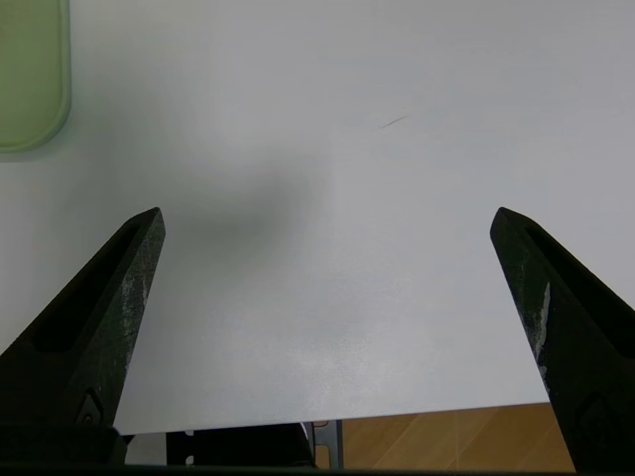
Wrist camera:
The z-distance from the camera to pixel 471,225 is 29.1 cm.
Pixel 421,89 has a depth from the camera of 28.7 cm.
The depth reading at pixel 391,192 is 28.2 cm.
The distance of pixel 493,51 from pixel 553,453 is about 124.9 cm.
